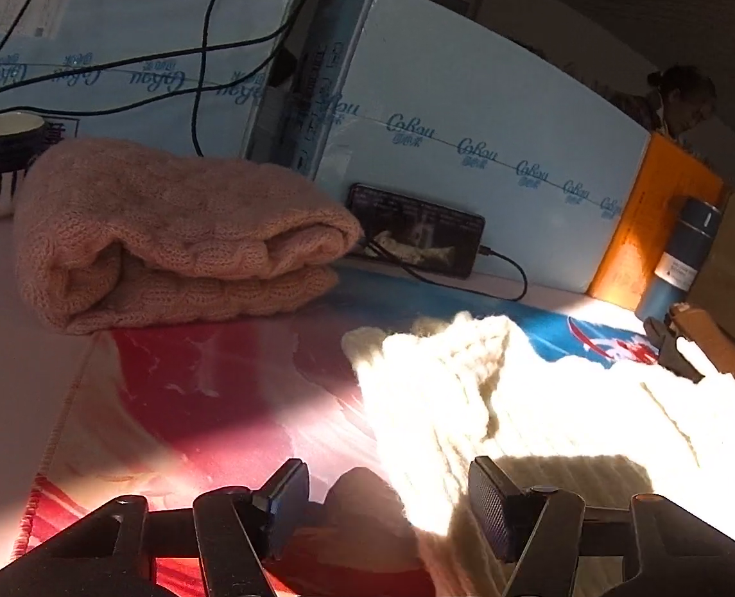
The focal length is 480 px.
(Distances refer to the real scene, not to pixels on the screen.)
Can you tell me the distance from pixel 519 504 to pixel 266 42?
40.9 centimetres

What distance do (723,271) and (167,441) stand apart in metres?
0.833

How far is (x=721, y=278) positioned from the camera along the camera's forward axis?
2.133ft

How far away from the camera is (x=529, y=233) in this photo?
56.6 centimetres

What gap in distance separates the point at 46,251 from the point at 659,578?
23.8 centimetres

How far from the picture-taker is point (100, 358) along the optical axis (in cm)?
20.5

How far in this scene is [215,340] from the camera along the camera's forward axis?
0.833 feet

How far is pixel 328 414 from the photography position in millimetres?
223

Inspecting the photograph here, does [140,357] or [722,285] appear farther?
[722,285]

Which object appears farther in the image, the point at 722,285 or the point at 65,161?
the point at 722,285

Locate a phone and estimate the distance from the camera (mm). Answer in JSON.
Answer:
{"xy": [422, 228], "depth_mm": 484}

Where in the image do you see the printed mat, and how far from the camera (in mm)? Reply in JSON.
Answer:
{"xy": [210, 398], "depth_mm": 207}

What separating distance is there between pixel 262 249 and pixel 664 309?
641 mm

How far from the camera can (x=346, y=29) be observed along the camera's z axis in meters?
0.404

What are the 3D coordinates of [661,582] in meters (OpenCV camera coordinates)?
(0.045, 0.043, 0.054)

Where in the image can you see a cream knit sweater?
(550,417)

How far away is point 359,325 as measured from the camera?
32.8cm

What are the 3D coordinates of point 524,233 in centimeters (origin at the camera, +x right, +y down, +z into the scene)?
(19.1, -8.2, 56.3)

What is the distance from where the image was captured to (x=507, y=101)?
0.474 metres

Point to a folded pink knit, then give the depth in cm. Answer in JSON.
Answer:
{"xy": [165, 231], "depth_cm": 22.0}

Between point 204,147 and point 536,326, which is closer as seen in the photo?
point 204,147
